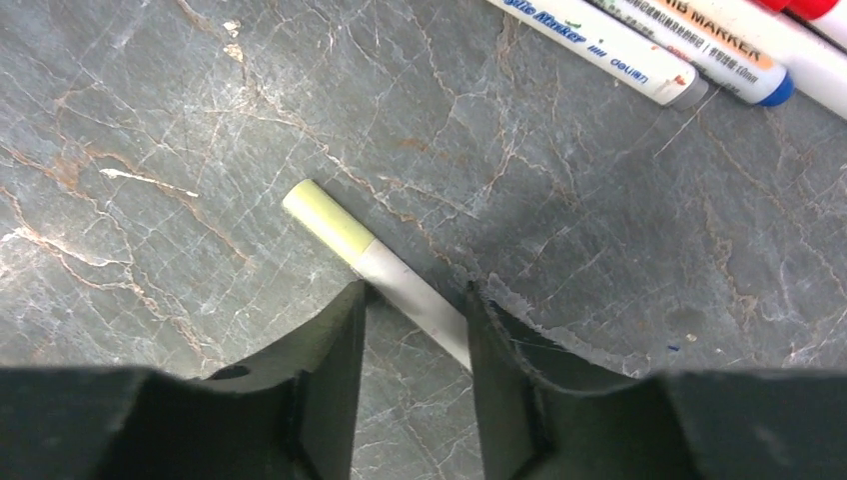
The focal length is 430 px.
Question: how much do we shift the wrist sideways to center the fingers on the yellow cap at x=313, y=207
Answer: 3.4 cm to the left, roughly.

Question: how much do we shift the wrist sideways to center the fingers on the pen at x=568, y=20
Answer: 4.4 cm to the right, roughly.

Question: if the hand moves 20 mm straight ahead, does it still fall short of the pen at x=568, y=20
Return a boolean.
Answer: True

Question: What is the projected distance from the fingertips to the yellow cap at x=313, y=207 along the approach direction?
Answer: 1.7 cm.

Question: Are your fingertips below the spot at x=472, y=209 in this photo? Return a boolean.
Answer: True.

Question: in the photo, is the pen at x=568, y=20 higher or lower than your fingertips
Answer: In the photo, the pen at x=568, y=20 appears higher than the fingertips.

